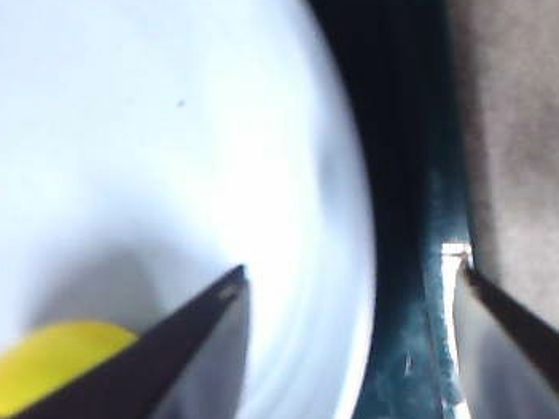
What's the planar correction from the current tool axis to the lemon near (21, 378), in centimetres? left by 6.8 centimetres / down by 2.6 centimetres
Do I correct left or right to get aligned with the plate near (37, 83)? left
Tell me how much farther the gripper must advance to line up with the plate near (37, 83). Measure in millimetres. about 64 millimetres
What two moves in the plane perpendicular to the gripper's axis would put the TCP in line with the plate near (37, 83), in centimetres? left by 7.7 centimetres / up by 2.3 centimetres
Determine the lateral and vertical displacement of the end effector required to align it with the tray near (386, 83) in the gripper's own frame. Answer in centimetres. right by 0.6 centimetres / up by 3.0 centimetres
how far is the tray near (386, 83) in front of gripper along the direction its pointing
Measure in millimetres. about 40 millimetres
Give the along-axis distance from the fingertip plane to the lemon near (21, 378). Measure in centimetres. about 1.6 centimetres
